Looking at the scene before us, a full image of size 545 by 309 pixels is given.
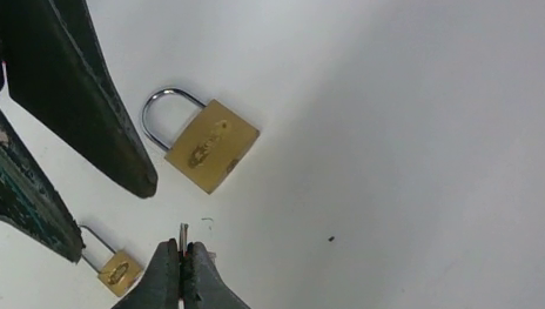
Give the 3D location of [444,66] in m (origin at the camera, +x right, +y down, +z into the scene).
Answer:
(0.138, -0.071, 0.452)

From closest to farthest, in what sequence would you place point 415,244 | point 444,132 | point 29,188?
point 29,188 < point 415,244 < point 444,132

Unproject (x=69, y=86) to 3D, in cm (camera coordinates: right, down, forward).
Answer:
(-6.8, -2.3, 16.3)

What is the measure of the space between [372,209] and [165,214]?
16.8cm

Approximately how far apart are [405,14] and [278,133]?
15.1cm

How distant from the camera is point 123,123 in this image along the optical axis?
166mm

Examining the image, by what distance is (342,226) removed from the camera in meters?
0.41

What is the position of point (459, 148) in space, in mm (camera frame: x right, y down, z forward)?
(144, -3, 429)

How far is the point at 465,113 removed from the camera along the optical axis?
0.44 m

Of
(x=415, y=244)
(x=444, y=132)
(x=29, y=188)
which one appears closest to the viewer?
(x=29, y=188)

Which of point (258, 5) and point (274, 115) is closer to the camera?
point (274, 115)

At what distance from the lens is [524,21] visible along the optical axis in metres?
0.46

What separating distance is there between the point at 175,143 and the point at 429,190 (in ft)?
0.68

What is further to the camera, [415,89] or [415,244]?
[415,89]

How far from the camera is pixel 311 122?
440mm

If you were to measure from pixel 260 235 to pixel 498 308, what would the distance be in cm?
17.9

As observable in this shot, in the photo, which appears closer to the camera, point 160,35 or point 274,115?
point 274,115

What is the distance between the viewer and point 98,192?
42.7cm

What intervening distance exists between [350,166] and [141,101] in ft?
0.63

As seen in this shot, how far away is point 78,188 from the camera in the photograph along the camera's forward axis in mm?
428

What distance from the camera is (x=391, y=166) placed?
42.6cm

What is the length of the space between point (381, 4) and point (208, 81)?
16.4 centimetres

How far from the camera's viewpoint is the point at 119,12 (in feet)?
1.59
